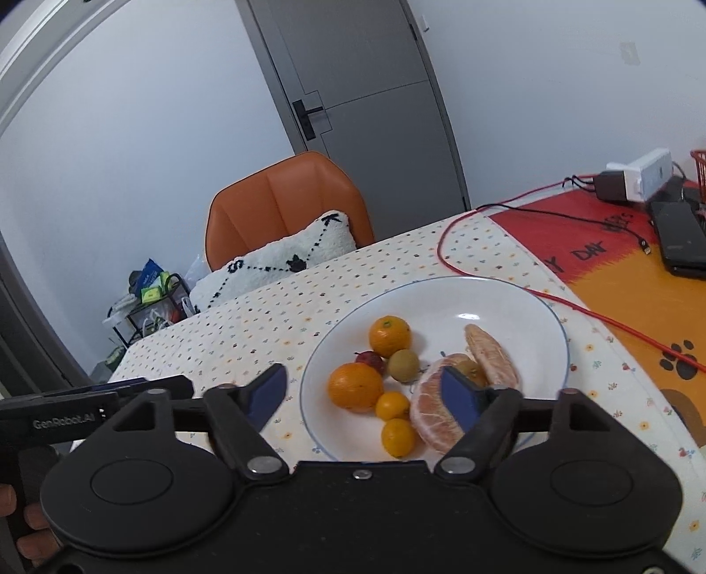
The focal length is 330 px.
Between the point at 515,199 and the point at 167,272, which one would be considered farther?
the point at 167,272

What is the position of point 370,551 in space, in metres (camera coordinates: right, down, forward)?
(0.001, 0.038, 0.037)

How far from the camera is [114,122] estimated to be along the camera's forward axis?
137.8 cm

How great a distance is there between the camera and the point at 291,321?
0.420 metres

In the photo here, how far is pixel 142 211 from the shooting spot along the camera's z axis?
5.513 ft

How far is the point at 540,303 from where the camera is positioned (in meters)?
0.235

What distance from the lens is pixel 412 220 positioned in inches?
76.31

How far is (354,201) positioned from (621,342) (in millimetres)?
742

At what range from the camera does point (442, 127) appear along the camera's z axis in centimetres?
168.2

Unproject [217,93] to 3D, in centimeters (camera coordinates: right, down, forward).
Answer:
(-79.6, -108.9, 144.8)

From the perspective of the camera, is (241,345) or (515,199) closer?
(241,345)

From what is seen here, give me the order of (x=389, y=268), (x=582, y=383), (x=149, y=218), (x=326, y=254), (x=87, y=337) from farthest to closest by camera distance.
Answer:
(x=87, y=337), (x=149, y=218), (x=326, y=254), (x=389, y=268), (x=582, y=383)

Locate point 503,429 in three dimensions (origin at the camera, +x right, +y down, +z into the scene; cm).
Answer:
(3.4, 3.3, 6.9)

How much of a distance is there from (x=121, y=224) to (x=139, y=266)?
311mm

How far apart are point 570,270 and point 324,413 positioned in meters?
0.295

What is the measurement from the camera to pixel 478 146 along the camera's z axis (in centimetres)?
144.9

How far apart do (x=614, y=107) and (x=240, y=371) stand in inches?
36.93

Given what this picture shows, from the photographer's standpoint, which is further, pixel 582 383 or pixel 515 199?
pixel 515 199

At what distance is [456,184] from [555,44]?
1.267 metres

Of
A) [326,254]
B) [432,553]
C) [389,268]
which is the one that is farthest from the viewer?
[326,254]

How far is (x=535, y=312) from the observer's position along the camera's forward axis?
236 mm

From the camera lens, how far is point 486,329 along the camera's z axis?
0.893 feet

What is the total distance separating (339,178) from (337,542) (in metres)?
0.891
